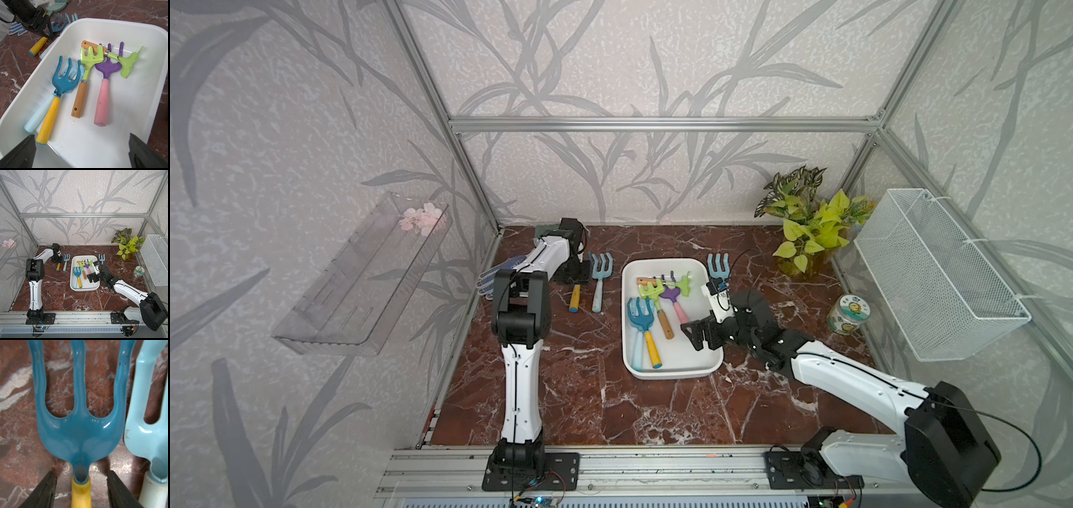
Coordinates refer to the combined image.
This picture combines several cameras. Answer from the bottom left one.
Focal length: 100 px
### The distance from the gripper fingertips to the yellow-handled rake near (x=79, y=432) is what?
I estimate 0.046 meters.

